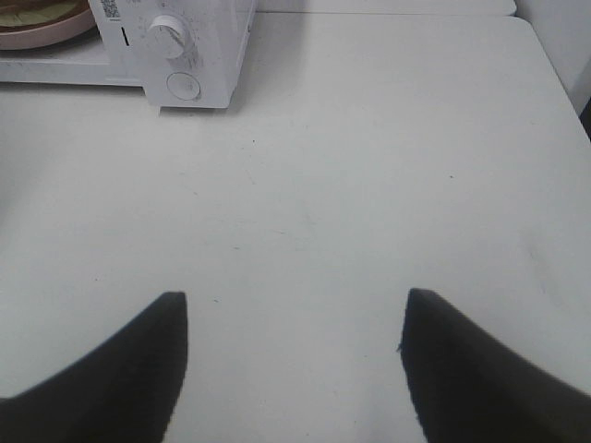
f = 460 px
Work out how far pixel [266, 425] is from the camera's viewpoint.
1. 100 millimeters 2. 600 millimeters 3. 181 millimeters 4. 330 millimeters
4
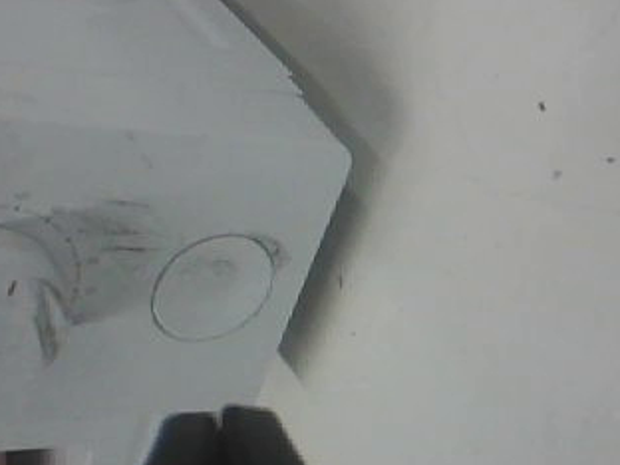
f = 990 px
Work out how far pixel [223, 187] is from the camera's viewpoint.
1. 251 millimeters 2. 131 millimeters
1
